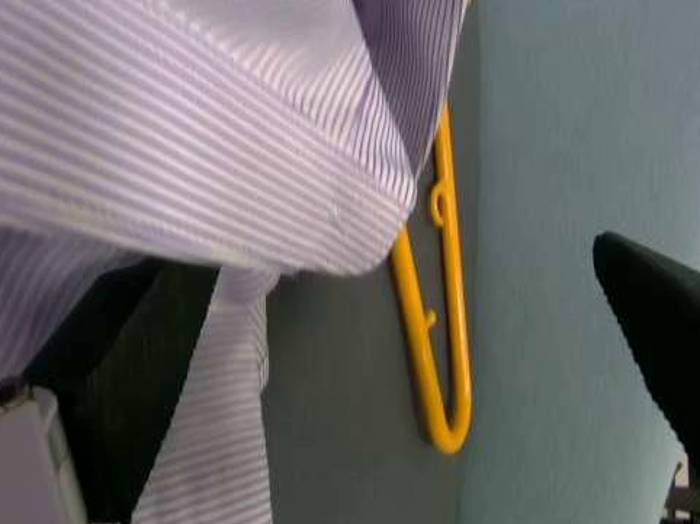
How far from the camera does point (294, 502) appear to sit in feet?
0.64

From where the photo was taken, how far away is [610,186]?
1.065 feet

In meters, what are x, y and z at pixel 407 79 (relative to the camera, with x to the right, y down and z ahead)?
(0.020, -0.046, 0.157)

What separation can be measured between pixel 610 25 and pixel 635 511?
0.26 metres

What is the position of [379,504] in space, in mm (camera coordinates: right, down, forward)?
(16, 95, 248)

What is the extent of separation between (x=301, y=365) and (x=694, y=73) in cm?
30.8

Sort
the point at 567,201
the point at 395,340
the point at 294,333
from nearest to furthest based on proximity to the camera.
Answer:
1. the point at 294,333
2. the point at 395,340
3. the point at 567,201

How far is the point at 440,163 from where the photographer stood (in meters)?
0.29

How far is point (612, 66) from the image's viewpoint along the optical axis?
340 millimetres

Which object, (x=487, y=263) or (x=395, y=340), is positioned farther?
(x=487, y=263)

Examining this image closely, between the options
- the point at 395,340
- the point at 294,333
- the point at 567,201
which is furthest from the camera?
the point at 567,201

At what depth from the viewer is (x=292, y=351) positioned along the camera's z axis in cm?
19.6

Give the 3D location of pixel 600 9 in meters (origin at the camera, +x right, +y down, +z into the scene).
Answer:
(0.197, -0.149, 0.353)

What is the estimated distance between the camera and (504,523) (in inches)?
12.47

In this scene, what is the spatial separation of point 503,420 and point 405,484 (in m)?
0.10

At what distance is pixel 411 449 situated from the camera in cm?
27.5

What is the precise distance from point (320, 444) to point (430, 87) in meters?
0.12

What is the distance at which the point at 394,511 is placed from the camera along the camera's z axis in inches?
10.21

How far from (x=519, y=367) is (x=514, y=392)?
0.01 metres

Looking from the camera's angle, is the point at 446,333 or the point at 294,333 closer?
the point at 294,333

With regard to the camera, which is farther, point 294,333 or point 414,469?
point 414,469

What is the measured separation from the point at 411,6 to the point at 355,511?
0.17 m

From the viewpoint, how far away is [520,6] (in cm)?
39.5
